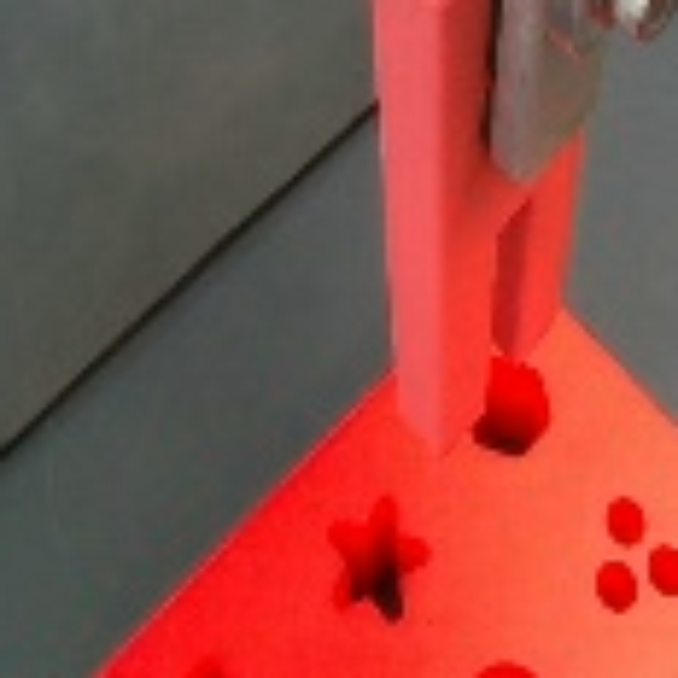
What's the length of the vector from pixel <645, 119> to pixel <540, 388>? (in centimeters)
~17.9 centimeters
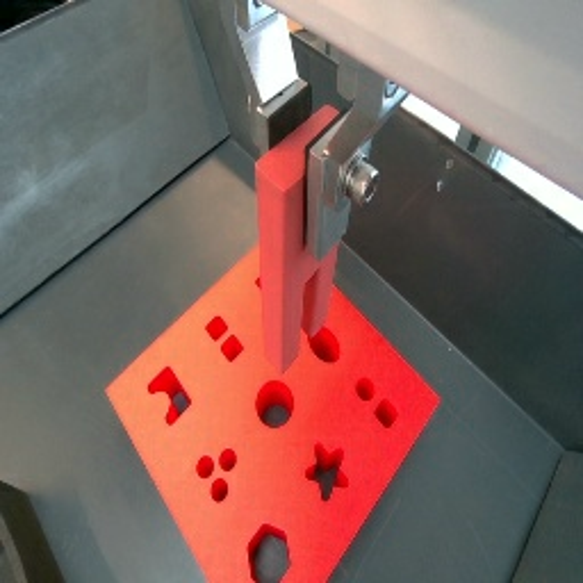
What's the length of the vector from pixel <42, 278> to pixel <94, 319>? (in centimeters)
~8.8 centimeters
